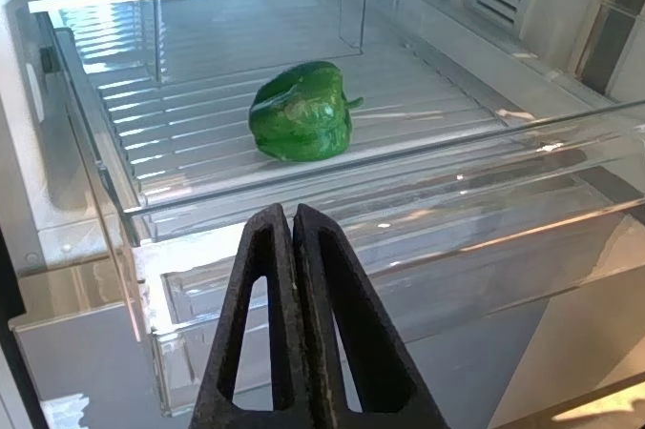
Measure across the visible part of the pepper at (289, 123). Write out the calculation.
True span ≈ 8.3 cm
Edges: (255, 141), (345, 96)
Span in pixels = √((345 - 255)² + (141 - 96)²) = 101 px
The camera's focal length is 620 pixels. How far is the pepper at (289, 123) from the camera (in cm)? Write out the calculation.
Distance from the camera = focal length · true span / span in pixels = 620 · 8.3 / 101 = 51.0 cm
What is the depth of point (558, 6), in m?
0.592
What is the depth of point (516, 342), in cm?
81.8
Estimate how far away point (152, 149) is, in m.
0.562
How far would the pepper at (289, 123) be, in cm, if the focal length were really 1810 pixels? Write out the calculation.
Distance from the camera = focal length · true span / span in pixels = 1810 · 8.3 / 101 = 148.7 cm
